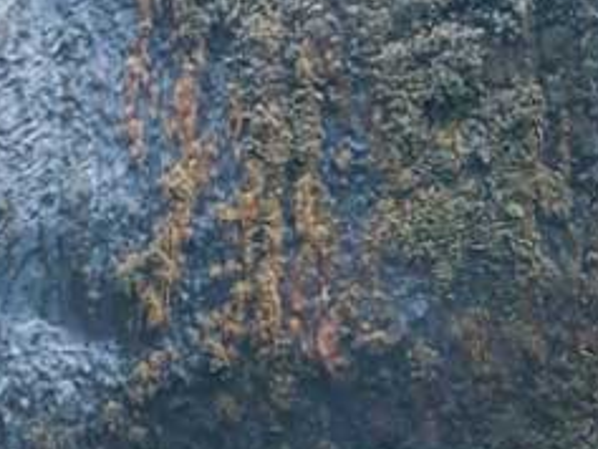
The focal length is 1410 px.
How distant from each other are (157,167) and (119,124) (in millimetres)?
898

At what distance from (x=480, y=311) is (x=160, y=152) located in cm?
460

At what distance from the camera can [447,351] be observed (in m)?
16.8

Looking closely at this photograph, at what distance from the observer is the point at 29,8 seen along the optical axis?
1981 centimetres

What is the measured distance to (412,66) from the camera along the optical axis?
1845 cm

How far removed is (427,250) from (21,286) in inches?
198

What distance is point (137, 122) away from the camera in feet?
60.7

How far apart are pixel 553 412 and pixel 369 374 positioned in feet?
7.38

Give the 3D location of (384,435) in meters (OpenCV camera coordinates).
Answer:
(1.00, 2.46, 16.42)

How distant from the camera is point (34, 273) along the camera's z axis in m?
17.6

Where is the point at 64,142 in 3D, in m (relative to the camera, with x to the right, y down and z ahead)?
(-3.05, -1.06, 18.54)

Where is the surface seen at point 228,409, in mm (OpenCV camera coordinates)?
(-825, 2173, 16567)

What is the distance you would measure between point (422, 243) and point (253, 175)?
2.33 meters

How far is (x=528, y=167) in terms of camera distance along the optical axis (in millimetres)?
17779

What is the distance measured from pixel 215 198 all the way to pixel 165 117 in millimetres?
1461

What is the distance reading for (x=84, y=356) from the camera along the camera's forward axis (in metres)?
17.1

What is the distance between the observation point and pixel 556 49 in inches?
726

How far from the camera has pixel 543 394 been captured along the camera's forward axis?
16.7m
